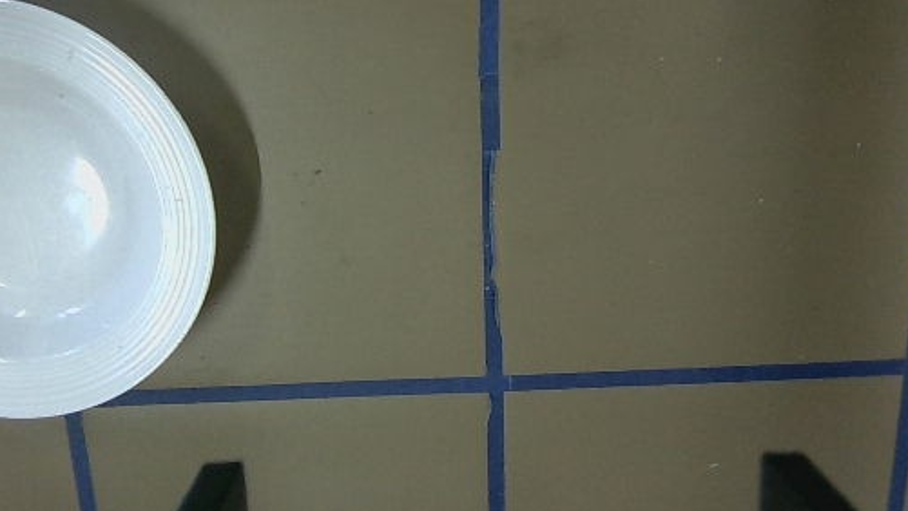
| lateral correction for the plate at (24, 205) | Left. |
| TCP to the plate at (24, 205) along tool axis | 11.4 inches. |
